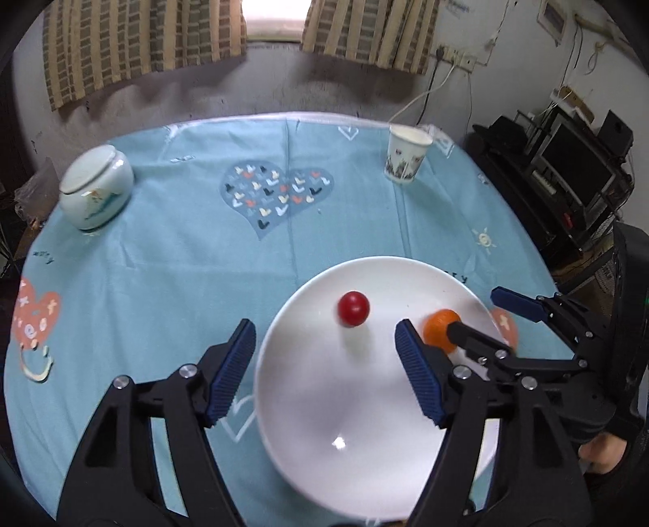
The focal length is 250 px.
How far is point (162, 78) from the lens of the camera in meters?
0.60

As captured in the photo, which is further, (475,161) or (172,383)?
(475,161)

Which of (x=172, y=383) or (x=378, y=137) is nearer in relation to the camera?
(x=172, y=383)

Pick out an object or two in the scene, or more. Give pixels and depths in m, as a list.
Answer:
- plate (325, 466): 0.151 m

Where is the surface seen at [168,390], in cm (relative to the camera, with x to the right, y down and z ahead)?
(-5.0, 4.3, 6.0)

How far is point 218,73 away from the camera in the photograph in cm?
66.6

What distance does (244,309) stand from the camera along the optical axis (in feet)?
0.77

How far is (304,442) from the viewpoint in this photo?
0.534ft

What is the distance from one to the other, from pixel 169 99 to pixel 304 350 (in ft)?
3.34

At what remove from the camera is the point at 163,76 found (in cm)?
59.3

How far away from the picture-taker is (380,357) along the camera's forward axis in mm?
219

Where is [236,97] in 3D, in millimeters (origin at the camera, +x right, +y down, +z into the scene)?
(-334, -611, 767)

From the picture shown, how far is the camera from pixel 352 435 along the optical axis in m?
0.17

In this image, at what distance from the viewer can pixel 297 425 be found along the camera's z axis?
0.559 feet

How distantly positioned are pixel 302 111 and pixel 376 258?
87.7cm

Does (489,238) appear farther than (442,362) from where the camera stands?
Yes

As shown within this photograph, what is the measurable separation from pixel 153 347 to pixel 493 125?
135.9 centimetres

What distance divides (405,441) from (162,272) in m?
0.30
